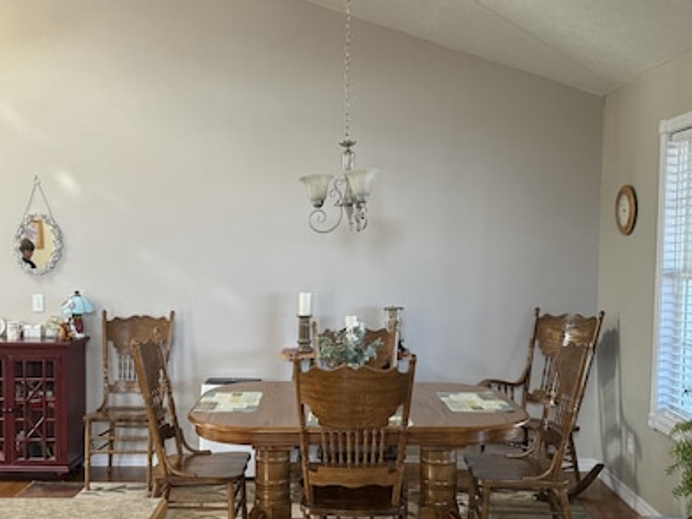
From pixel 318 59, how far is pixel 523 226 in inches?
65.5

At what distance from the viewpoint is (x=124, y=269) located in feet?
17.9

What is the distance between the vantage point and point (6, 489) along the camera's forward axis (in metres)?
4.95

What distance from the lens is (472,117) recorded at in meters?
5.47

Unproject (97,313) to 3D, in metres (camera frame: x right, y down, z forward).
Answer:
(-1.60, 0.35, 5.45)

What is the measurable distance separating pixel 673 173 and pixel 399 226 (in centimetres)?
168

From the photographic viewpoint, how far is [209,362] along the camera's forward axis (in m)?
5.44

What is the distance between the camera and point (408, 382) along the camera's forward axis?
10.5 feet

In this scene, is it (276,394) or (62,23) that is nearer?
(276,394)

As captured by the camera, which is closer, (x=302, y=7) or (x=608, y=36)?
(x=608, y=36)

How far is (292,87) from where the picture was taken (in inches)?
214

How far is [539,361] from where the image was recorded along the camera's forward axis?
18.0 ft

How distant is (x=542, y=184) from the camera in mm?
5496

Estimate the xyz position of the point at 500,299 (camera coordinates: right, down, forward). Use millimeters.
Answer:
(976, 254, 5491)

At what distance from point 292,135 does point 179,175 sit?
76cm

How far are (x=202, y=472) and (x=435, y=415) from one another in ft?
3.47

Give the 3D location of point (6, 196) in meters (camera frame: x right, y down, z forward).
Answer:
(-2.18, -0.40, 5.43)

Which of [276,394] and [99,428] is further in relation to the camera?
[99,428]

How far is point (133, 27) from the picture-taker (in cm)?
542

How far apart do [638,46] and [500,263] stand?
1.64m

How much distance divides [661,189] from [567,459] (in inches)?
70.5
